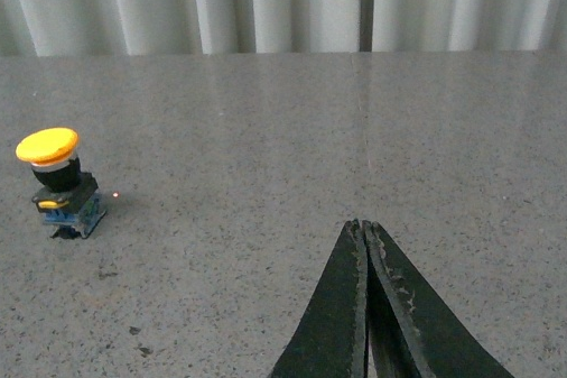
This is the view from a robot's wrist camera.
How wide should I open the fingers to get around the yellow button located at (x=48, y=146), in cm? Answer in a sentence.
Edge to edge, the yellow button located at (x=48, y=146) spans 3.8cm.
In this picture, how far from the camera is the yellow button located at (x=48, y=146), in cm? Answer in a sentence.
In this image, the depth of the yellow button located at (x=48, y=146) is roughly 29.8cm.
